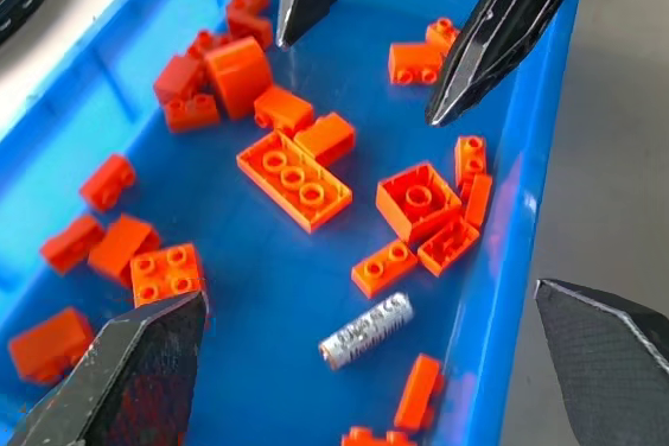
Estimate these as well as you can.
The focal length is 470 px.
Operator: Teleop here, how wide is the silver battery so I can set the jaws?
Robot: Best guess: 0.013 metres.
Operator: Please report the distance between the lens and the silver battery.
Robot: Estimated at 0.204 metres.
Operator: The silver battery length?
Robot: Roughly 0.045 metres at its longest.
